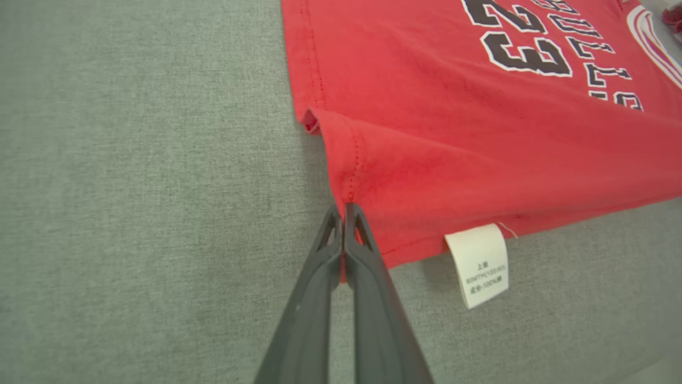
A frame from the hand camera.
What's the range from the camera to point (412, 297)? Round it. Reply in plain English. Depth: 5 inches.
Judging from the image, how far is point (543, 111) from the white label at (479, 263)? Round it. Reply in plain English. Just about 5 inches.
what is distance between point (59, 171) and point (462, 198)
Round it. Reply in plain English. Best guess: 8 inches.
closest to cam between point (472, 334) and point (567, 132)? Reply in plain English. point (472, 334)
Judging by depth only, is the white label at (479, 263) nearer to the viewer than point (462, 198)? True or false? true
